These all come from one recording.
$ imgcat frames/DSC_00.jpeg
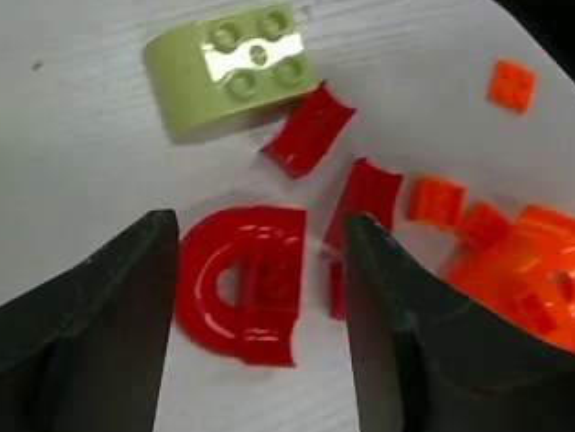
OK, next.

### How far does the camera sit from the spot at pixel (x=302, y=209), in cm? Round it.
24 cm

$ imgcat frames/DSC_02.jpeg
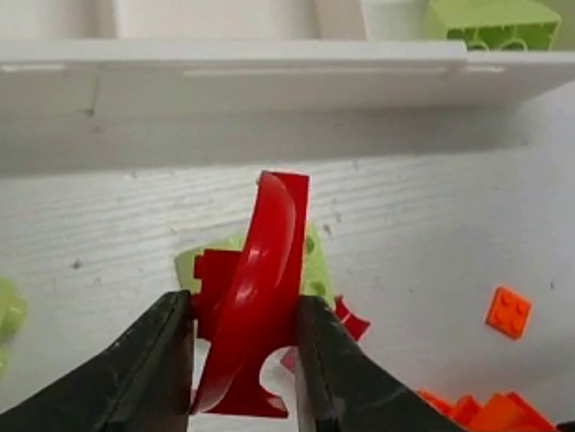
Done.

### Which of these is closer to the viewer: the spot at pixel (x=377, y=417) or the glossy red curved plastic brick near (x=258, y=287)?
The spot at pixel (x=377, y=417)

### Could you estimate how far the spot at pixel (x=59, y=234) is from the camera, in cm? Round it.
25 cm

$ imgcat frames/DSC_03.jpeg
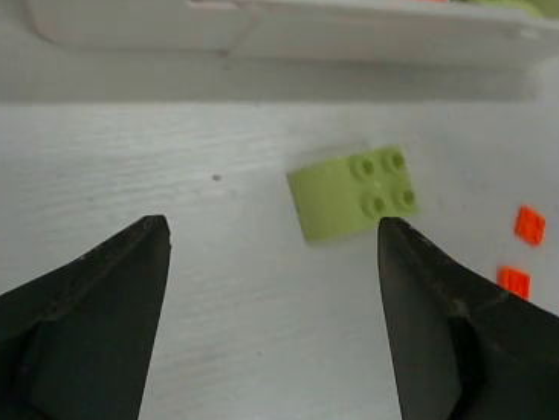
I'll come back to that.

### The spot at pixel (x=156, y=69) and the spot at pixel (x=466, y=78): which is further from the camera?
The spot at pixel (x=466, y=78)

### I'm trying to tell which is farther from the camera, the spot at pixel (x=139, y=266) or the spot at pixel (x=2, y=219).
The spot at pixel (x=2, y=219)

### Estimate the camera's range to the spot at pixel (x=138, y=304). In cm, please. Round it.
13 cm

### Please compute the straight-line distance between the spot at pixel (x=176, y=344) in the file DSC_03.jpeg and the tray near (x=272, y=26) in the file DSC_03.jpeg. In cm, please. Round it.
12 cm

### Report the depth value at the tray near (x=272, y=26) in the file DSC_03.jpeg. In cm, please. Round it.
22 cm

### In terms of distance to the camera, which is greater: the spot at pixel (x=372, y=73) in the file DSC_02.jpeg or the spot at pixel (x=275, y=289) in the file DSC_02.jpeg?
The spot at pixel (x=372, y=73) in the file DSC_02.jpeg

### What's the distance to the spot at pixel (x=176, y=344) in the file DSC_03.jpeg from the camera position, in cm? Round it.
22 cm

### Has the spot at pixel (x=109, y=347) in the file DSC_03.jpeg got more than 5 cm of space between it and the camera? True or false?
True

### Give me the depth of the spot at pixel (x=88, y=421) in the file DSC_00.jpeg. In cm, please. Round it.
9 cm

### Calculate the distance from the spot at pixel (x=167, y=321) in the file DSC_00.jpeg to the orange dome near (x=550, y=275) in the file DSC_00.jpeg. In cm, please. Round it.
15 cm

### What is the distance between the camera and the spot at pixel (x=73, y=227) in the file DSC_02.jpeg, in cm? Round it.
25 cm

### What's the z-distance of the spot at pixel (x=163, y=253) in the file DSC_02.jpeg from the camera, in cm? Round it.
26 cm

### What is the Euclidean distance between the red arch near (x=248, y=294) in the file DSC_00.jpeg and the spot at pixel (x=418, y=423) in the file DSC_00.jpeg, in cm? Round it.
15 cm

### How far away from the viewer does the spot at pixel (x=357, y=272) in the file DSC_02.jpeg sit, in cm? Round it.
28 cm

